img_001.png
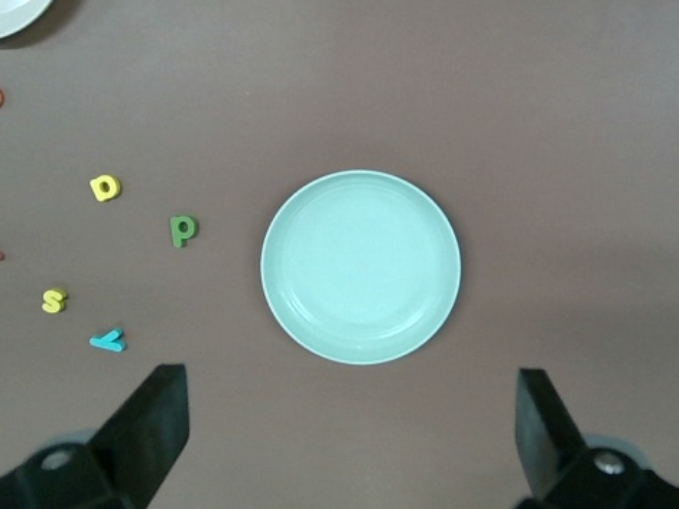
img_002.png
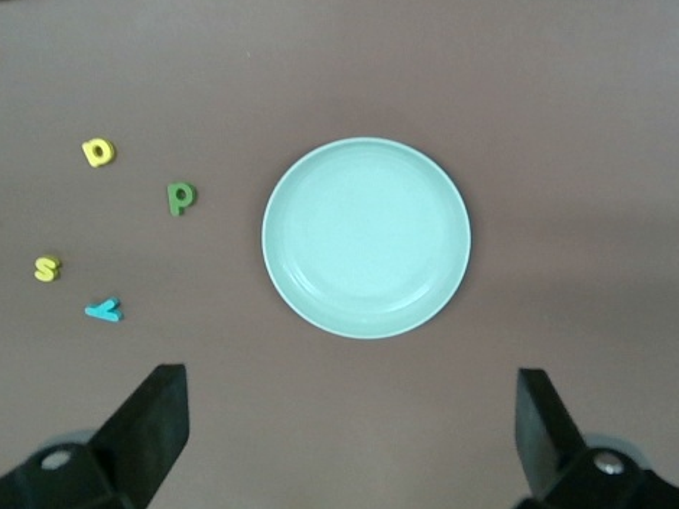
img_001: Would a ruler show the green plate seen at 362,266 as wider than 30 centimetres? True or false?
False.
